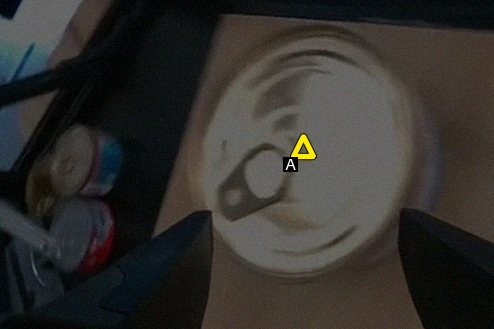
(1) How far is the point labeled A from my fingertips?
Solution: 3.9 cm
